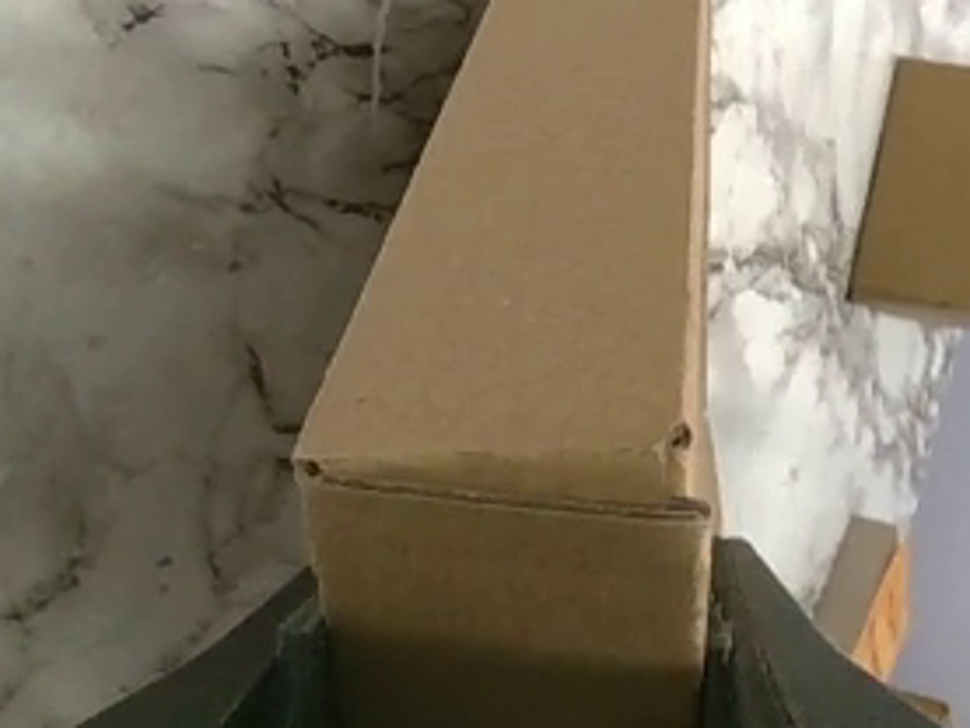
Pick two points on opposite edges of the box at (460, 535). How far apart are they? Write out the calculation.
True span ≈ 3.1 cm
Endpoints: (309, 535), (709, 535)
Span in the image = 709 − 309 = 400 px
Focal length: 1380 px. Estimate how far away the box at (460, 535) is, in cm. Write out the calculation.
Distance = focal length × true span / span in the image = 1380 × 3.1 / 400 = 10.7 cm
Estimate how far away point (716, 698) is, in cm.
10.8
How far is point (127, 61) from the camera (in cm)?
19.2
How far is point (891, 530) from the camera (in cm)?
62.6
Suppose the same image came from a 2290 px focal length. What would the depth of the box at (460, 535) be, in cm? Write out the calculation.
Distance = focal length × true span / span in the image = 2290 × 3.1 / 400 = 17.7 cm
